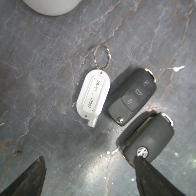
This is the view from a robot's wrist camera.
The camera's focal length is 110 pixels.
Give the along-axis distance from the fingertip plane to the badge-up car key located at <150, 138>. [inches] Roughly is fine. Write numbers in words.

One inch

Sighting down the gripper, is the badge-up car key located at <150, 138> within 1 inch of that line?

No

How far ahead, along the approach direction, is the white tag located at <92, 94> from the gripper fingers? [inches] Roughly is fine. Write numbers in words.

Two inches

